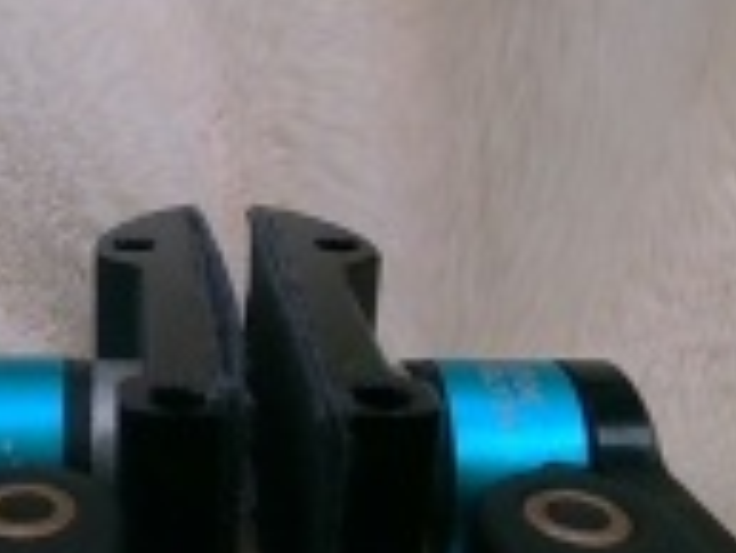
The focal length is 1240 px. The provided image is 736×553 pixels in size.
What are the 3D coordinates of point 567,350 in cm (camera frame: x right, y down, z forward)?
(2.2, 0.8, 15.1)

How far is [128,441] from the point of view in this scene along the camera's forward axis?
0.080 meters

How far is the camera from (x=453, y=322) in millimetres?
150

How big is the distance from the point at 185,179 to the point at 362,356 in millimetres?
65

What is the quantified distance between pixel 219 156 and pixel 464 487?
0.082 m

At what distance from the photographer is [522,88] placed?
0.554 ft

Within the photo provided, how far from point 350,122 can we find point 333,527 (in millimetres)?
91

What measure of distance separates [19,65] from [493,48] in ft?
0.206

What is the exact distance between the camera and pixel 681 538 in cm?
7.5

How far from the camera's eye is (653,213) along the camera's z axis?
6.49 inches

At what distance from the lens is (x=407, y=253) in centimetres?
15.4

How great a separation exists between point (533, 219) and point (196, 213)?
0.195 ft

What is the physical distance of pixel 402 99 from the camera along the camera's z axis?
167 mm

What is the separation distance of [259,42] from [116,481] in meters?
0.098

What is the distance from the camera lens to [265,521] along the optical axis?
0.309 feet

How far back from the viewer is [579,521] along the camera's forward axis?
7.8 centimetres

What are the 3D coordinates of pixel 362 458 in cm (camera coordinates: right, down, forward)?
(-0.1, 1.2, 8.0)

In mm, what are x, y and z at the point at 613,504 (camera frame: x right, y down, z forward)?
(14, 13, 78)
